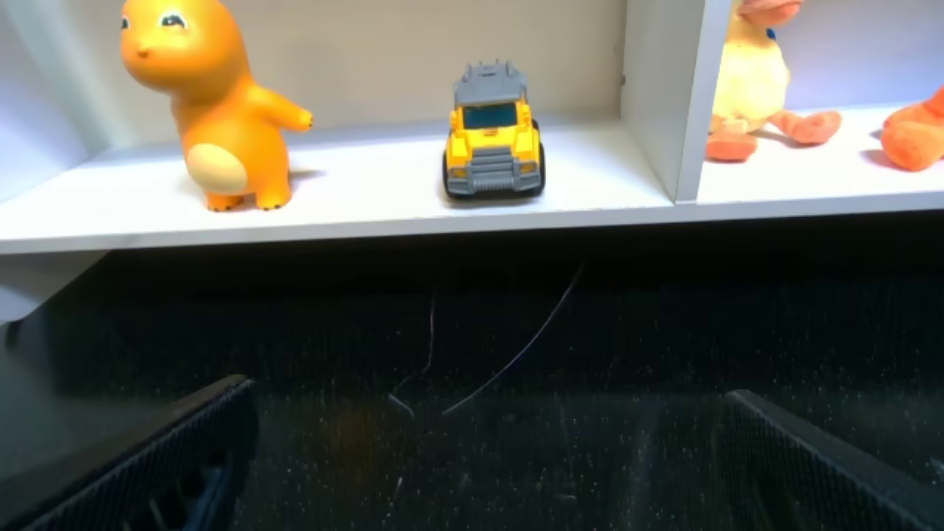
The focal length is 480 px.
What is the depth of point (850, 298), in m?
0.330
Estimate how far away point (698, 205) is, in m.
0.281
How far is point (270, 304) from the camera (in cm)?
39.7
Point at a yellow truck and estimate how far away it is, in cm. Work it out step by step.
Pixel: (494, 134)
Edges: (448, 131), (536, 128)
Size in the image = sqrt((536 - 448)**2 + (131 - 128)**2) = 88 px
Real size ~ 5.4 cm
Depth = focal length * real size / size in the image = 480 * 5.4 / 88 = 29.5 cm
